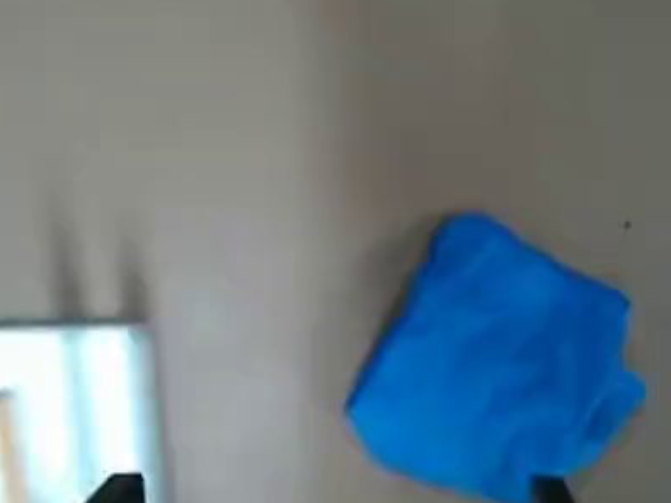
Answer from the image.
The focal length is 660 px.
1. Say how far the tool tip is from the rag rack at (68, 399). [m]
Roughly 0.245 m.
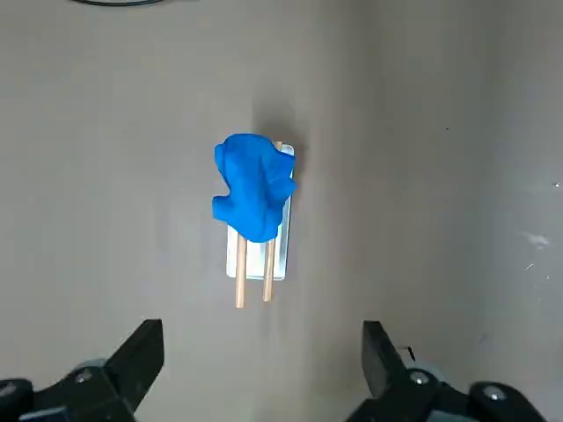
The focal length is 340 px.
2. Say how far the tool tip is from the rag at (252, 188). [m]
Roughly 0.280 m.
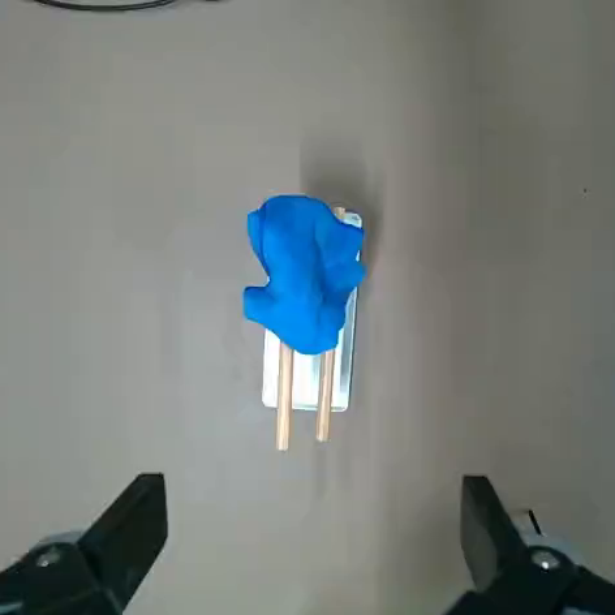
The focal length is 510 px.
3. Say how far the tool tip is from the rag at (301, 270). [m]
Roughly 0.291 m.
